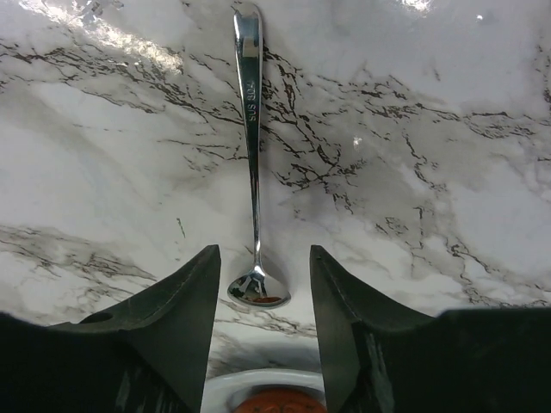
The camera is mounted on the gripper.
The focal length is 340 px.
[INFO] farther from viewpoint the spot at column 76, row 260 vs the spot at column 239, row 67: the spot at column 76, row 260
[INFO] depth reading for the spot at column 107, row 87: 132 millimetres
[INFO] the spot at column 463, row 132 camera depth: 133 millimetres
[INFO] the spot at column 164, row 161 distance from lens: 151 millimetres
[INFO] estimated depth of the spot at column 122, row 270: 200 millimetres
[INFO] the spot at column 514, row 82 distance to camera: 120 millimetres
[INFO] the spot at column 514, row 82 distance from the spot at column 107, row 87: 153 millimetres
